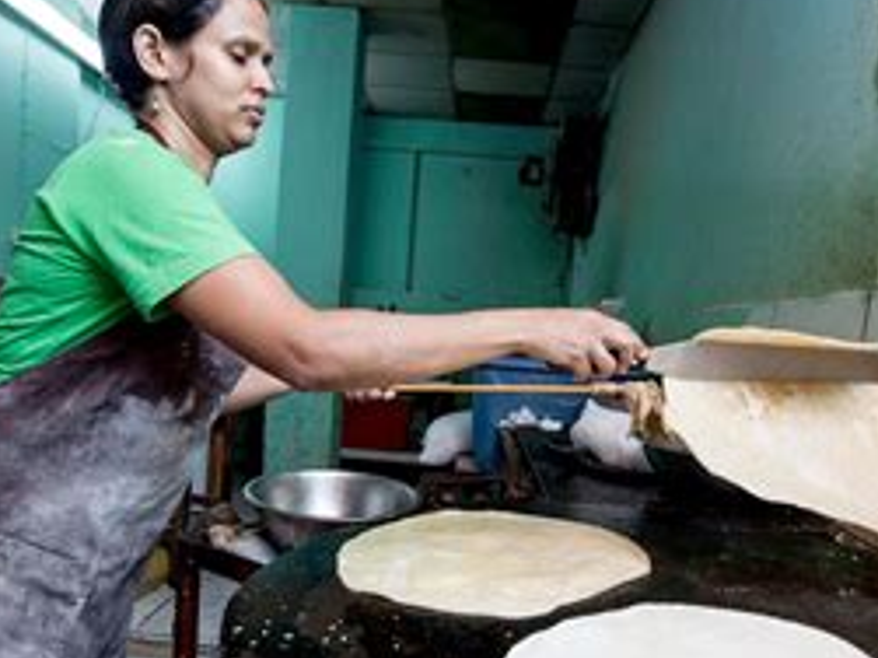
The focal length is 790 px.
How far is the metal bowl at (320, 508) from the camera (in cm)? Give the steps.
Edge pixels: (259, 530), (413, 488)
Actual span ≈ 36.5 cm
Span in the image = √((413 - 259)² + (530 - 488)²) = 160 px
Depth = focal length × actual span / span in the image = 790 × 36.5 / 160 = 180.2 cm
